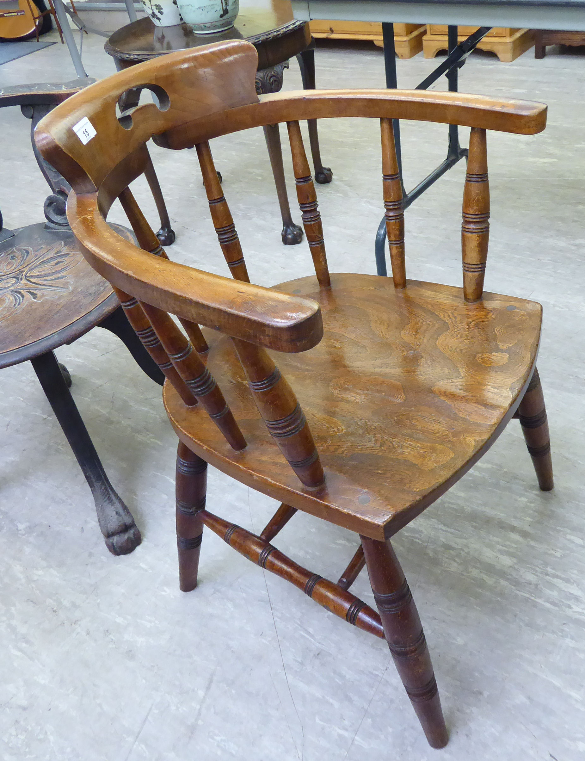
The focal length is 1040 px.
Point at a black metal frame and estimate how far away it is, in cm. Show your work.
Pixel: (425, 83)
Opposite edges: (386, 273), (448, 27)
Size in the image = √((448 - 386)² + (273 - 27)²) = 254 px
Physical size ≈ 50.9 cm
Depth = focal length × physical size / size in the image = 1040 × 50.9 / 254 = 208.4 cm
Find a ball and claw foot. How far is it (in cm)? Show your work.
Pixel: (115, 520)
Opposite edges: (100, 480), (128, 553)
Size in the image = √((128 - 100)² + (553 - 480)²) = 78 px
Physical size ≈ 12.0 cm
Depth = focal length × physical size / size in the image = 1040 × 12.0 / 78 = 160.0 cm
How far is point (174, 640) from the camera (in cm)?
146.6
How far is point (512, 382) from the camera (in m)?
1.230
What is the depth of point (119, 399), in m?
1.924
